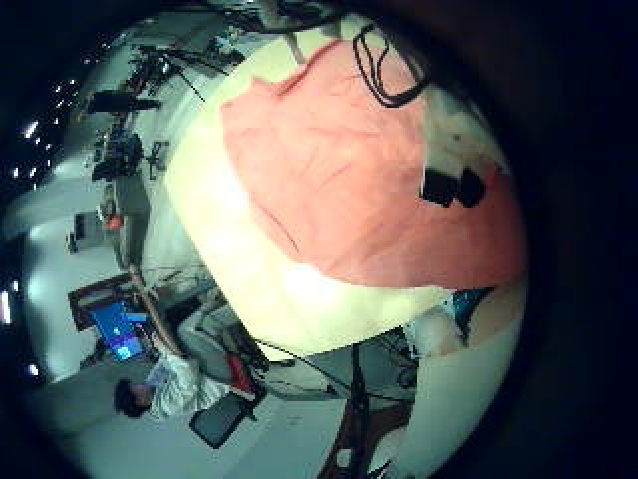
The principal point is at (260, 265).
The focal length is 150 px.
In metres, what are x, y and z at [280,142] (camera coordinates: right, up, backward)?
(0.035, 0.221, -0.218)

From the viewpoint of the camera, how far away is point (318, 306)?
296 mm

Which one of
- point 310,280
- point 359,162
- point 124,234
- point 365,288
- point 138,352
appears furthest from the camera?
point 124,234

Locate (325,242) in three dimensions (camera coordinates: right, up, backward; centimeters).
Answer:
(10.9, 3.9, -23.4)

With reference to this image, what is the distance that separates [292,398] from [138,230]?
383.7 cm

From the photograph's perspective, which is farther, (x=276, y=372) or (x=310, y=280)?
(x=276, y=372)

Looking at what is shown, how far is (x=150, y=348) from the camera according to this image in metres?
1.429

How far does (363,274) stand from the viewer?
212 millimetres

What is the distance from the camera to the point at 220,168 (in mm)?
333

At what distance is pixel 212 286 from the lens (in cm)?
126.0

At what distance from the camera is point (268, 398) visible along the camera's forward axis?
5.273 feet

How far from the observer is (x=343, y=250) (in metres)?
0.220

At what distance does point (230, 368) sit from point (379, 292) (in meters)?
1.127

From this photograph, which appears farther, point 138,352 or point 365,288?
point 138,352

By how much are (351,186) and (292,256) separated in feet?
0.514

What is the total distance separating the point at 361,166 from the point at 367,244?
0.120 meters

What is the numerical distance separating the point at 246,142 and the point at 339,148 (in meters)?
0.180

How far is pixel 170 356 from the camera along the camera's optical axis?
2.675ft

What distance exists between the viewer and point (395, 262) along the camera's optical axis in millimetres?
179

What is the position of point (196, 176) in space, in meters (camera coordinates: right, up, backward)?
(-0.192, 0.268, -0.385)

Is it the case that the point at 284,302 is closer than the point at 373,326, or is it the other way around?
the point at 373,326

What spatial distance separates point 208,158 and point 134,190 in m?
2.974

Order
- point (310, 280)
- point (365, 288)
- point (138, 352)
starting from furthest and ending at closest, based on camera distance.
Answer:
point (138, 352) > point (310, 280) > point (365, 288)
